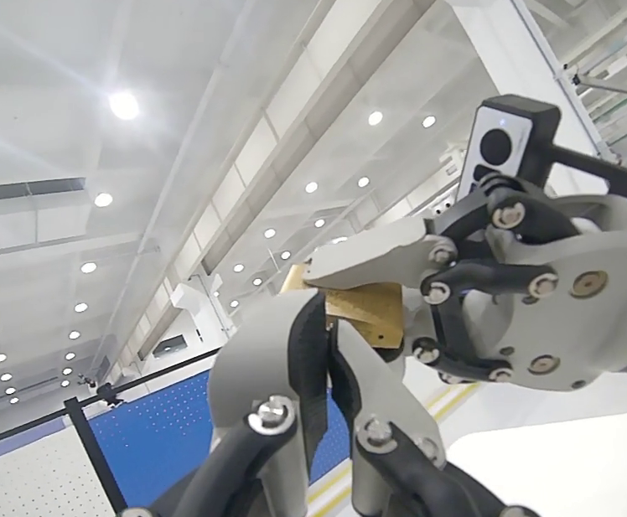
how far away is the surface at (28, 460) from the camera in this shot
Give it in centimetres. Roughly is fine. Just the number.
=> 168
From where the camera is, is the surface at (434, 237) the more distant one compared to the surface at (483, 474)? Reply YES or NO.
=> NO
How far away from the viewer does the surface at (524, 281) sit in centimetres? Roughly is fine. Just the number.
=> 13
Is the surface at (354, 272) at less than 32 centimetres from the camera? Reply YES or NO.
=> YES
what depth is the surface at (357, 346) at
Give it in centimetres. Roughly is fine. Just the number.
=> 10
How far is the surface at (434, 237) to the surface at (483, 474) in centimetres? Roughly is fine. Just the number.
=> 54
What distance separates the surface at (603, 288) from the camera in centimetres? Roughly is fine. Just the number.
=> 13
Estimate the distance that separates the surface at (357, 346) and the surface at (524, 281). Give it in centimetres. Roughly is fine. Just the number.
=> 6
